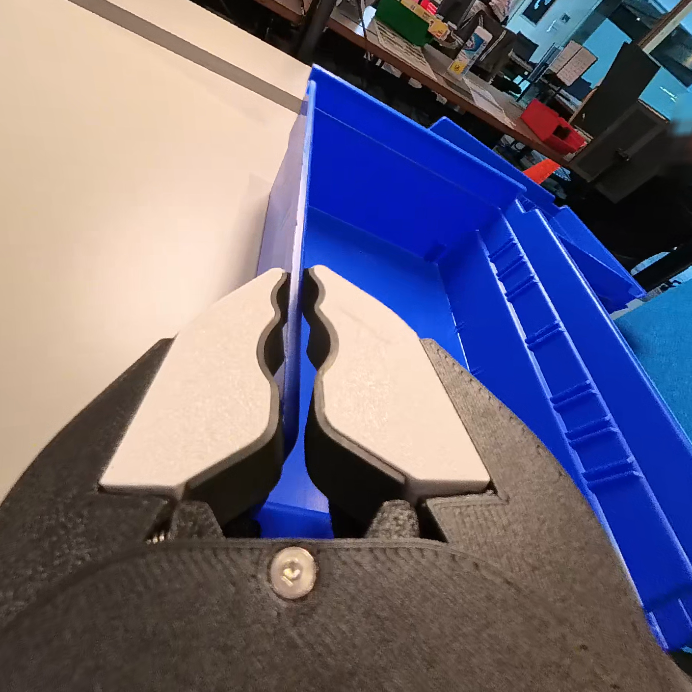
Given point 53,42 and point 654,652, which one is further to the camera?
point 53,42

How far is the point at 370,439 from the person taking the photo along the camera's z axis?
7.5cm

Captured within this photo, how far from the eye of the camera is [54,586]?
0.052 metres

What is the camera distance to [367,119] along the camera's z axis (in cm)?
28.9

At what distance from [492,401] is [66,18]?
0.474 meters

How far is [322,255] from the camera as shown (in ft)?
1.013

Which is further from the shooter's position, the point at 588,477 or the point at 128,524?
the point at 588,477

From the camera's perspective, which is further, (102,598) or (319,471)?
(319,471)

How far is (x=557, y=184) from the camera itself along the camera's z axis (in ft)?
6.339

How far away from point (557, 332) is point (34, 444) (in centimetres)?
29.3

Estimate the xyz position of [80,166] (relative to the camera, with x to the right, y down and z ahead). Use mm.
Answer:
(-175, -119, 229)

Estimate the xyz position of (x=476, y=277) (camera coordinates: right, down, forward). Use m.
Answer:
(0.110, -0.063, 0.352)

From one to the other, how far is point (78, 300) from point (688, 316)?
2.227 feet

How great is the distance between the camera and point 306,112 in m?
0.210

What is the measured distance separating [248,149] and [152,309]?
21.5 cm

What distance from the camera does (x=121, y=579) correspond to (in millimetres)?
50

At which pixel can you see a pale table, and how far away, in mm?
(9, 159), 202 mm

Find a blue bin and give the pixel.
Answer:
(381, 287)

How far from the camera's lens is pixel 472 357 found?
1.078 feet
